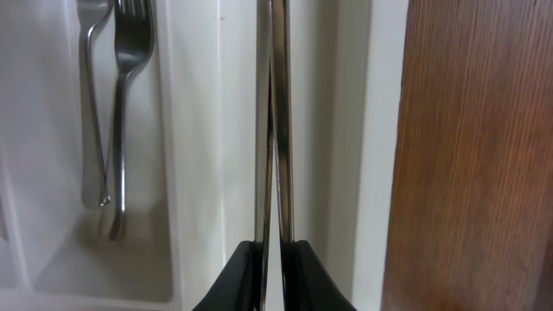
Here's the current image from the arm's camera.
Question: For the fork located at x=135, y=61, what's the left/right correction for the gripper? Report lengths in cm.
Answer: Close to 9.2 centimetres to the left.

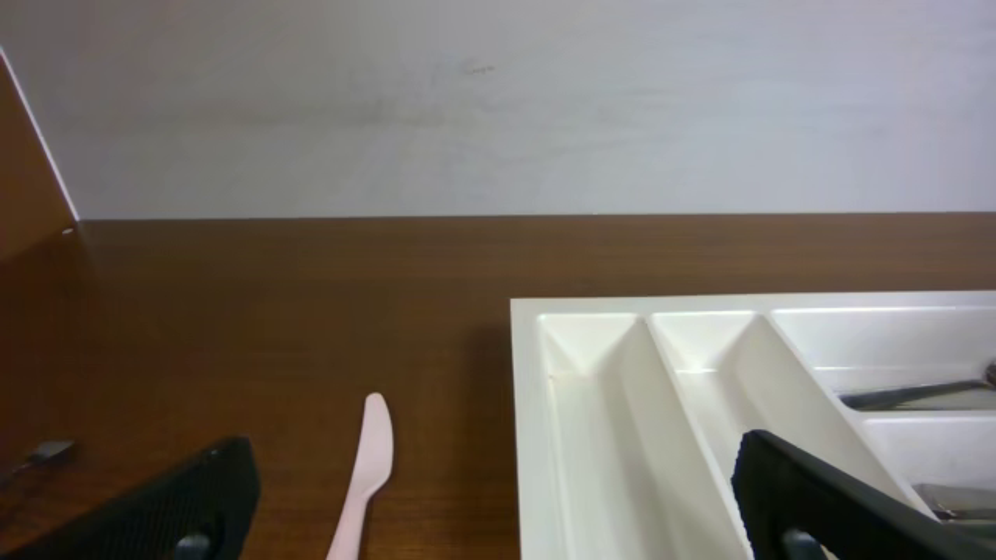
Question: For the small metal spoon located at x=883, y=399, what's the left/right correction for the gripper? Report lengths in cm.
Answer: Close to 26.4 centimetres to the right.

